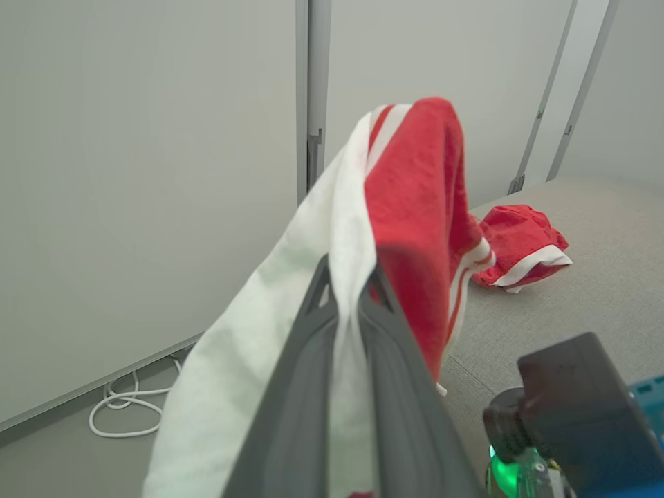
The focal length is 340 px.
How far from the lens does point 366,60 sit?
0.708 metres

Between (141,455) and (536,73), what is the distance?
5.062 feet

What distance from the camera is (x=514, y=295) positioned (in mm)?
472

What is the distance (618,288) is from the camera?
48.2 cm

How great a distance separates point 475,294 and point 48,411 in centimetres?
85.7

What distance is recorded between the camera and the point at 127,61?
48.5 centimetres

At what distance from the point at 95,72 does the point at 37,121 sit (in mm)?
99

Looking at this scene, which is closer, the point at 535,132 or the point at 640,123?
the point at 640,123

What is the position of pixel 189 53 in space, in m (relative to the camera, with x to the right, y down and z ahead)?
(-0.219, -0.303, 0.524)

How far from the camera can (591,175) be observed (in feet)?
3.790

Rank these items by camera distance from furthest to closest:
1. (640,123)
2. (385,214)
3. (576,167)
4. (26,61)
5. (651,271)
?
1. (576,167)
2. (640,123)
3. (651,271)
4. (26,61)
5. (385,214)

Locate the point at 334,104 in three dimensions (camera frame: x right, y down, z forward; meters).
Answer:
(0.006, -0.310, 0.715)

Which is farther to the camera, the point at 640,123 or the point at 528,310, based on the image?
the point at 640,123

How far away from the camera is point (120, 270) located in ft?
2.022

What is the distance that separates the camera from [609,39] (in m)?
0.982

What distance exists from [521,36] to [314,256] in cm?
124.4

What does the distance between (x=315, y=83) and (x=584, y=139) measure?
3.525 ft

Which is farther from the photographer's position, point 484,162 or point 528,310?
point 484,162

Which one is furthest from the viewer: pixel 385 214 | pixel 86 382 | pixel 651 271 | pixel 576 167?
pixel 576 167

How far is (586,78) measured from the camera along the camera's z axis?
108.0cm

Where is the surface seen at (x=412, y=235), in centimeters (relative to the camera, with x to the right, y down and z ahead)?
(2.2, -0.4, 9.0)

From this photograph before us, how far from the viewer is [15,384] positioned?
59.3 cm

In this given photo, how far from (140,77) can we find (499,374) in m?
0.634
